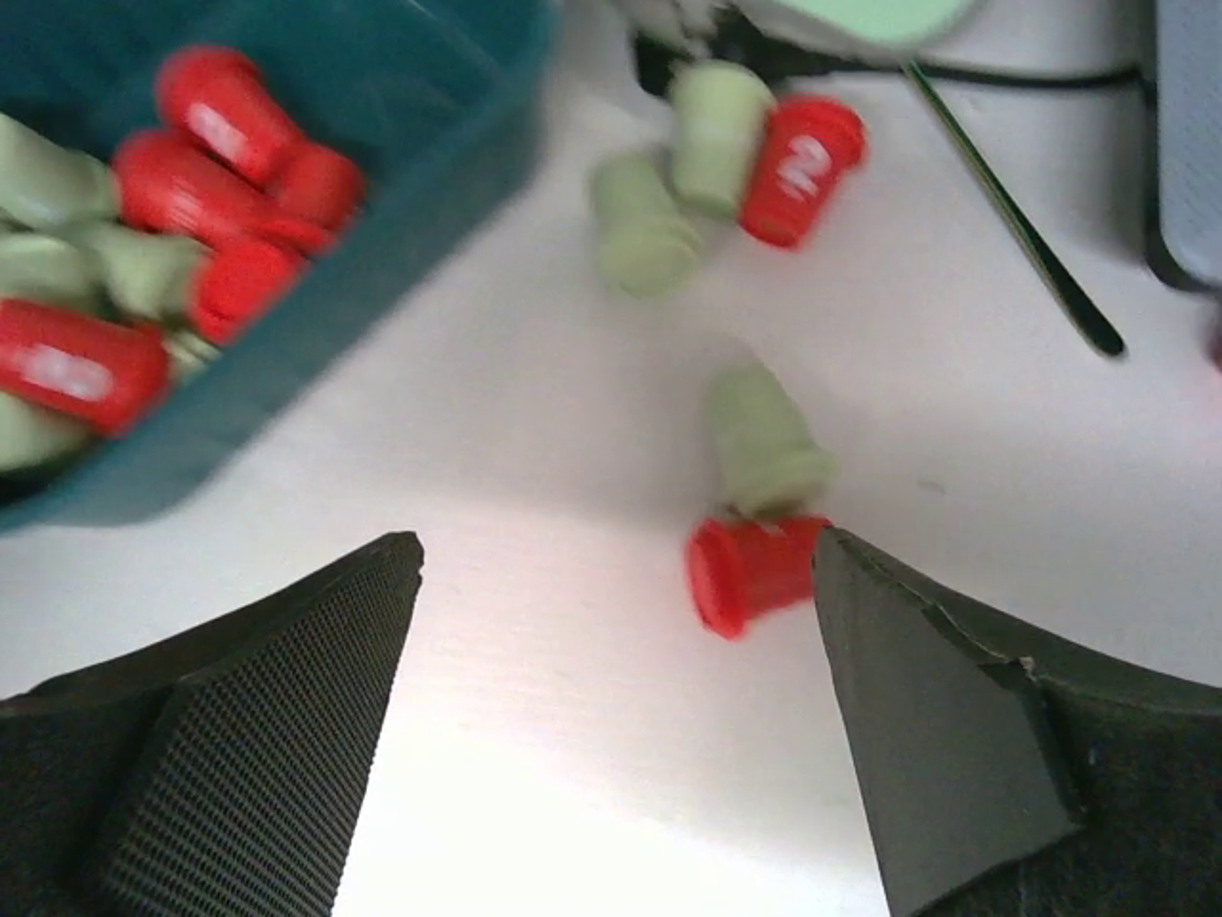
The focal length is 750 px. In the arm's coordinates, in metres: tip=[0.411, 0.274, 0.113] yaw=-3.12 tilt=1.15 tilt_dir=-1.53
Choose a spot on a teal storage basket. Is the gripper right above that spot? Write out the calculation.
Teal storage basket: pixel (422, 86)
Going straight down, the gripper lands at: (617, 600)
Offset right in the image ≈ -0.071 m
Offset up in the image ≈ 0.188 m
Image right, in the arm's axes = (cos(yaw), sin(yaw)) = (cos(-3.12), sin(-3.12)) = (-1.000, -0.022)
Image up, in the arm's axes = (-sin(yaw), cos(yaw)) = (0.022, -1.000)
Move = offset right * image right + offset up * image up = -0.071 * (-1.000, -0.022) + 0.188 * (0.022, -1.000) = (0.075, -0.186) m
Goal = tip + move = (0.411, 0.274) + (0.075, -0.186) = (0.486, 0.088) m
Length of the move = sqrt(0.075^2 + (-0.186)^2) = 0.201 m
Lined up (within 0.02 m)? 0.201 >= 0.02, so no
